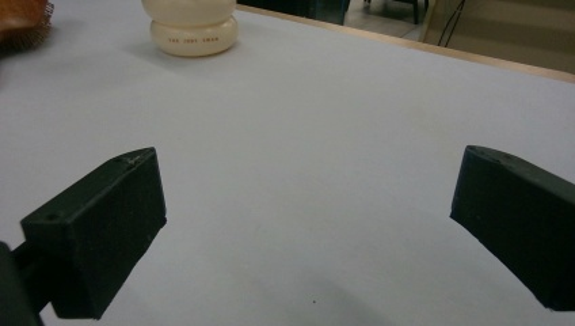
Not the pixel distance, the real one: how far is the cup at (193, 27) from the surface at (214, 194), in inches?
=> 9 in
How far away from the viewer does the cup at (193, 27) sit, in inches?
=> 12 in
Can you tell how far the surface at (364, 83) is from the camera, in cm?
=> 29 cm
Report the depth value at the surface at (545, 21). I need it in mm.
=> 1118 mm
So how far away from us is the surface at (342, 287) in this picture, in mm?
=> 134 mm
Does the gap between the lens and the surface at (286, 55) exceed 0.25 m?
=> yes
